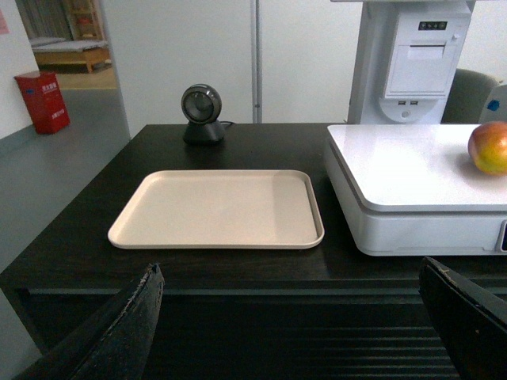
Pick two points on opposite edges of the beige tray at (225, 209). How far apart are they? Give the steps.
True size ≈ 29.8 cm
Opposite edges: (123, 209), (317, 209)
Size in the image = 317 − 123 = 194 px
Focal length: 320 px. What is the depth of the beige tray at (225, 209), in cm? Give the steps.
Depth = focal length × true size / size in the image = 320 × 29.8 / 194 = 49.2 cm
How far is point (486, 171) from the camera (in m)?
0.400
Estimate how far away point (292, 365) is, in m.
0.444
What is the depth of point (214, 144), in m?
0.748
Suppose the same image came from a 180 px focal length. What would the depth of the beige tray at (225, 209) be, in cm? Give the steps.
Depth = focal length × true size / size in the image = 180 × 29.8 / 194 = 27.6 cm
